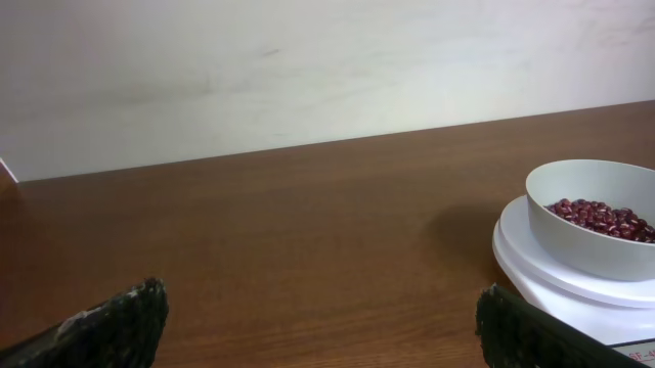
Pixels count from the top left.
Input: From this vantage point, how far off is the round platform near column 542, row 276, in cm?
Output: ~26.6 cm.
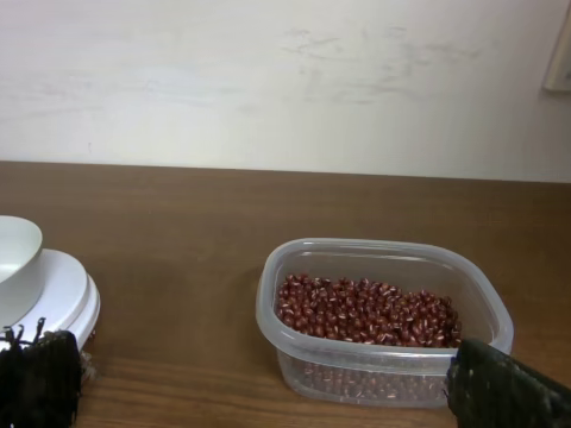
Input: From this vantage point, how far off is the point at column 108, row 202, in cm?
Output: ~52.1 cm.
